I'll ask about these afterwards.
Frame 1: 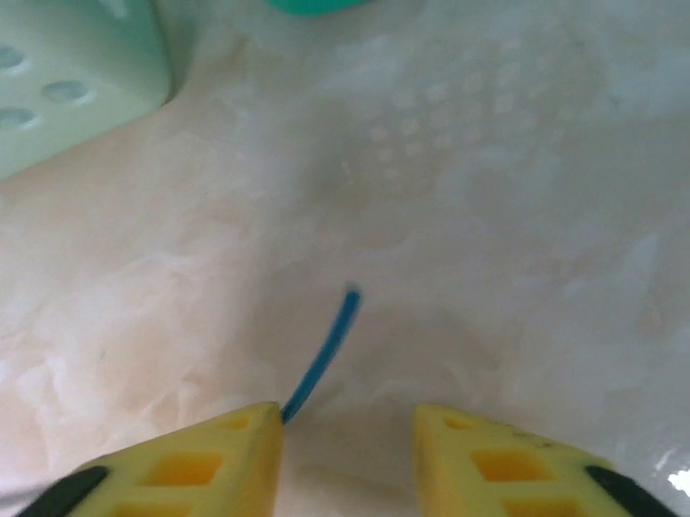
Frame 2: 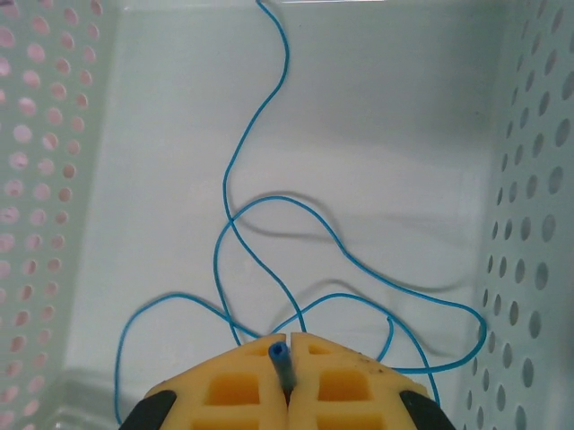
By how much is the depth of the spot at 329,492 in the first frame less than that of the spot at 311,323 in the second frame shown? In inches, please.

3.7in

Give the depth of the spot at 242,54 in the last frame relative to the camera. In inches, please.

8.2in

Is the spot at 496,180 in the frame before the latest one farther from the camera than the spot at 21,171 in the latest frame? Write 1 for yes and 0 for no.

0

